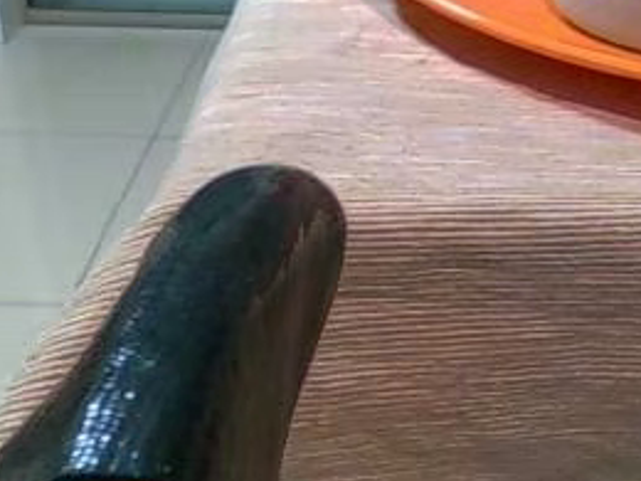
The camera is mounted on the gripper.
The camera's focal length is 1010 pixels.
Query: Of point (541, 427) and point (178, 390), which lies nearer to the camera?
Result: point (178, 390)
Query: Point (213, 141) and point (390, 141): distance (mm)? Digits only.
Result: 36
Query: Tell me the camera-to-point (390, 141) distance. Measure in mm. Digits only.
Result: 206
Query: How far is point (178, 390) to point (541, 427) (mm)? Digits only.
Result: 146
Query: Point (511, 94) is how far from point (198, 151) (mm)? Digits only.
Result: 73
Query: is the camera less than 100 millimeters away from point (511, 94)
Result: No.
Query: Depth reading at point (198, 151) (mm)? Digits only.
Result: 205
